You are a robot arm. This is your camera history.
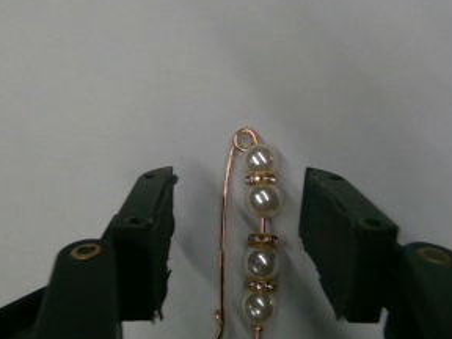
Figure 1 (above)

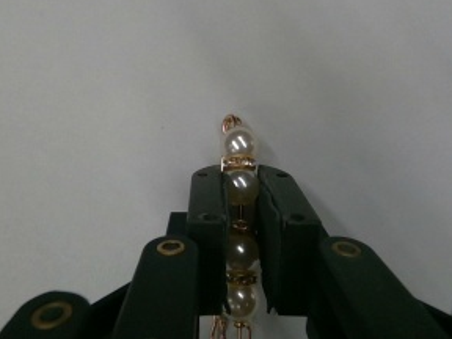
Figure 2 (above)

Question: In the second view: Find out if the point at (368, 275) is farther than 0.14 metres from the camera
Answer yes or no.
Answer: no

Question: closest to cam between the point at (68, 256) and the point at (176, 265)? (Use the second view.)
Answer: The point at (176, 265) is closest.

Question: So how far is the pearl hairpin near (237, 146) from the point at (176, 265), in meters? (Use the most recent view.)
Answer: ~0.039 metres

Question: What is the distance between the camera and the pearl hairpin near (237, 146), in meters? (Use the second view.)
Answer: It's 0.091 metres away.

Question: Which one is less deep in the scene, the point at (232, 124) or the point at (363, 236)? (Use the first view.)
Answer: The point at (363, 236) is in front.

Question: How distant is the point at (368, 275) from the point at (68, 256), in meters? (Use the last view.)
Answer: It's about 0.086 metres.

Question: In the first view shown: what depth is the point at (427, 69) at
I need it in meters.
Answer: 0.115 metres.

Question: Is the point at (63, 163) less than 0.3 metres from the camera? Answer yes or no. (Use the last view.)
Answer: yes

